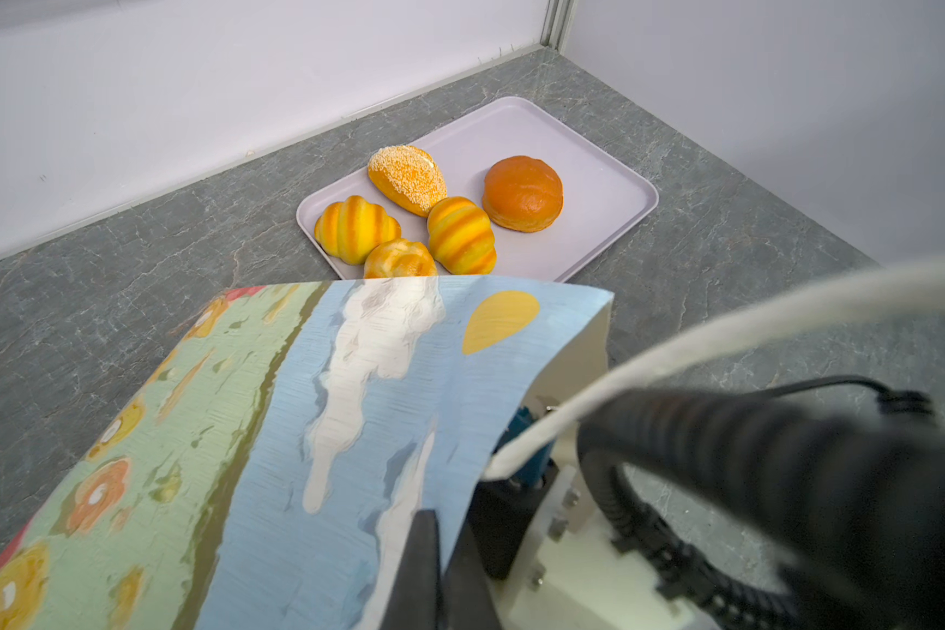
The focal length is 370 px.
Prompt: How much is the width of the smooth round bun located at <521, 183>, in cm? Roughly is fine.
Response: 9 cm

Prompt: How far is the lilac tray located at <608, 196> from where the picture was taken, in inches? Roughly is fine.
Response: 18 in

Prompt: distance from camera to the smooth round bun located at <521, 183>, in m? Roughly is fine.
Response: 0.41 m

